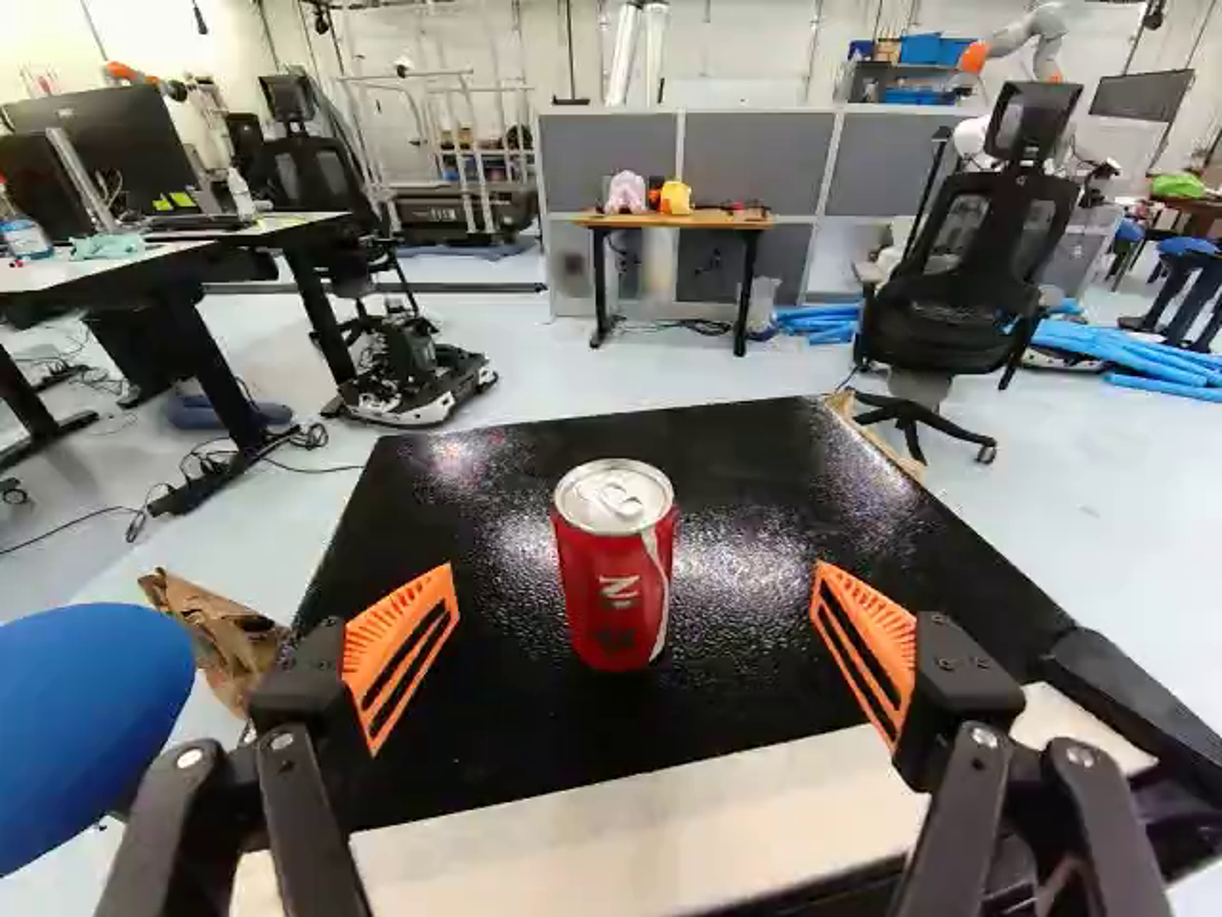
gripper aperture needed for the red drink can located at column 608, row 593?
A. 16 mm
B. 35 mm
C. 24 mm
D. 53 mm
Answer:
D
